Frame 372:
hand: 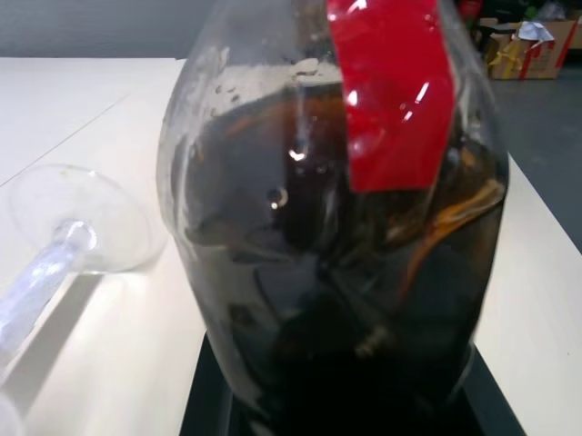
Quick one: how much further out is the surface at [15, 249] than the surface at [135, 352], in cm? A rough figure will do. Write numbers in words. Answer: Six centimetres.
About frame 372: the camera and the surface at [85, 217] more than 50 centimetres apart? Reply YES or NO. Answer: NO.
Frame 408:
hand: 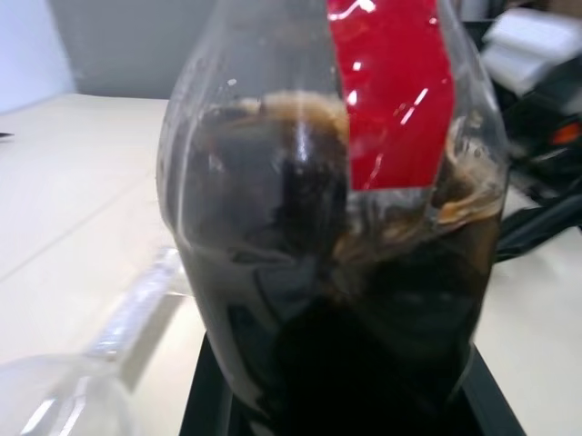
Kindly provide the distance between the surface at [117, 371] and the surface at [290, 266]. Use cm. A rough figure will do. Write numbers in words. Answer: Eighteen centimetres.
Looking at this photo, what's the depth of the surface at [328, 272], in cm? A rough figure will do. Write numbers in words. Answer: Six centimetres.
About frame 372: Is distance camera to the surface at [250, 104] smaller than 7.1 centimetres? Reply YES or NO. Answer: NO.
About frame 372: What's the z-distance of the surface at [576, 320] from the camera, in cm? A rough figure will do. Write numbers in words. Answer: Eighteen centimetres.
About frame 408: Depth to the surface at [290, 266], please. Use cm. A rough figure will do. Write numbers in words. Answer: Six centimetres.
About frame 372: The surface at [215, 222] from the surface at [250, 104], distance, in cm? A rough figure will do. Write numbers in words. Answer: Five centimetres.
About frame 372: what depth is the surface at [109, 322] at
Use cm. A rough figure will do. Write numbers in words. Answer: Nineteen centimetres.
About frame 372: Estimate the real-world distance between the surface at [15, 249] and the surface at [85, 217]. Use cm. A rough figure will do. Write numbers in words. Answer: Seven centimetres.
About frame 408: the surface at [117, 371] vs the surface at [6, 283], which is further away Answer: The surface at [6, 283].
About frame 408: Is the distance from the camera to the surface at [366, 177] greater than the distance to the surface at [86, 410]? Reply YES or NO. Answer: NO.
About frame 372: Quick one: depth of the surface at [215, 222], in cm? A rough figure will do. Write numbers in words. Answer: Eleven centimetres.
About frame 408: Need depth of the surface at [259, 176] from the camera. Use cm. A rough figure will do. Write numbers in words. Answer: Seven centimetres.
